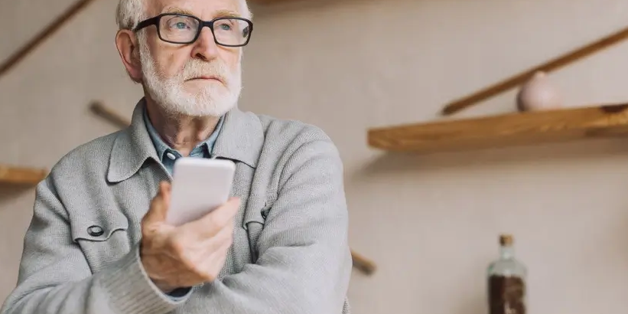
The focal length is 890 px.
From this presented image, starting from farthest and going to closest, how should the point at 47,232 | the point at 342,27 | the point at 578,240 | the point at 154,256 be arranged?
the point at 342,27, the point at 578,240, the point at 47,232, the point at 154,256

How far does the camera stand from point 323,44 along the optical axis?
2.65 metres

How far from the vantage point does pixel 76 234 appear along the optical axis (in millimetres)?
1369

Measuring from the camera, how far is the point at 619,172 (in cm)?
215

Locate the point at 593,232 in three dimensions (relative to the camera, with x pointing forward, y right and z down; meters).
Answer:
(2.17, 0.69, 0.19)

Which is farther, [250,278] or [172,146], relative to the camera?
[172,146]

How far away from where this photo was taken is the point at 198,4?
144 cm

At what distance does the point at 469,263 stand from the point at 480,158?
279mm

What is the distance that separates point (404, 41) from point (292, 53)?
1.23 ft

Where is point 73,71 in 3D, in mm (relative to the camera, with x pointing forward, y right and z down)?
(3118, -829, -295)

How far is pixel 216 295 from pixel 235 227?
0.61ft

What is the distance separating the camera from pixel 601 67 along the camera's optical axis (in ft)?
7.20

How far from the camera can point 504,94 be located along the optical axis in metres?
2.33

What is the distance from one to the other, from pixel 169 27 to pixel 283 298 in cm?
52

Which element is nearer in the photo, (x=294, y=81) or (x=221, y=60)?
(x=221, y=60)

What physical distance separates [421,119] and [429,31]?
0.80 feet

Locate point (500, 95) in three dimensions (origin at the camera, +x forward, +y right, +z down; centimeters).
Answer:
(234, 49, -16)

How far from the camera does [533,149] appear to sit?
2.27 m

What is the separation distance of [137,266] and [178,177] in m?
0.16

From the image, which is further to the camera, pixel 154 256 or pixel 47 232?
pixel 47 232

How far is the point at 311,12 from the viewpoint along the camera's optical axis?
2678 millimetres

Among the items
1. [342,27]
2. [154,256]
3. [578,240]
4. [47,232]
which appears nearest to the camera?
[154,256]

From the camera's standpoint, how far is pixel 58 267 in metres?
1.32
